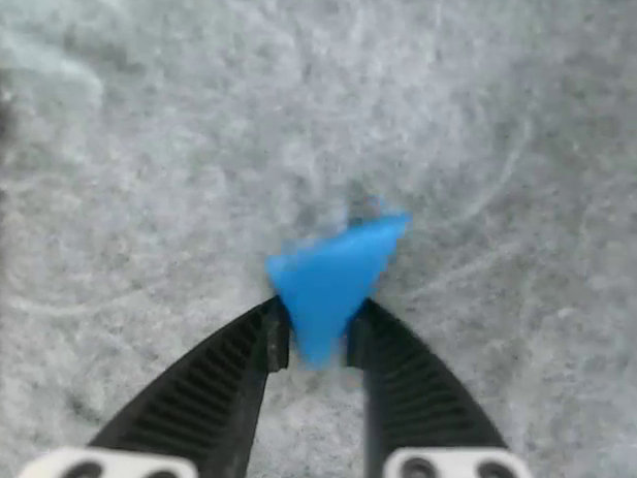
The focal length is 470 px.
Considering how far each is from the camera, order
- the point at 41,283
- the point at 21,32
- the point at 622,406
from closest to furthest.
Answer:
the point at 21,32 → the point at 41,283 → the point at 622,406

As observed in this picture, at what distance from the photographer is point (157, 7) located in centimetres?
9.7

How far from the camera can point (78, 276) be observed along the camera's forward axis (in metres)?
0.118

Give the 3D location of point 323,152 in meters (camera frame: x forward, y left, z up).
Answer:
(0.110, -0.001, 0.020)

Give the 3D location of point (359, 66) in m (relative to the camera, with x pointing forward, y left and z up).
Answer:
(0.103, -0.009, 0.038)

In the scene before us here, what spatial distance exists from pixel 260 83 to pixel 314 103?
1.3 cm

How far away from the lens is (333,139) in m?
0.109

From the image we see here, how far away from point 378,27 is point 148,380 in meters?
0.108

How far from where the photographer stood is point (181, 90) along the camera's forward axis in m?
0.103

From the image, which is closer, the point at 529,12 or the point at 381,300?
the point at 529,12

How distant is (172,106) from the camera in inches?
4.11

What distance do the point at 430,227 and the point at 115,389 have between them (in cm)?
9.7

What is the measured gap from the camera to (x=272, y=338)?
11.2 cm

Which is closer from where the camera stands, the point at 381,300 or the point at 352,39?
the point at 352,39

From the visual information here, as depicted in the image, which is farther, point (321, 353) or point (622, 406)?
point (622, 406)

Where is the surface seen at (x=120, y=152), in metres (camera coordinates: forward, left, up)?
(0.108, 0.046, 0.020)

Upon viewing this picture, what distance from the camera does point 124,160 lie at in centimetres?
10.8

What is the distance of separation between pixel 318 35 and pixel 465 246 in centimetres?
6.2

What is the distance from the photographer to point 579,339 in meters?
0.133

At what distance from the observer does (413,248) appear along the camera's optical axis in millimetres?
120

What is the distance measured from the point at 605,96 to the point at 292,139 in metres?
0.073

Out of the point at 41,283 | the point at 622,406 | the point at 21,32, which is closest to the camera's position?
the point at 21,32

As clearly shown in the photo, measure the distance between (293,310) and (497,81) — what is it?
0.071m
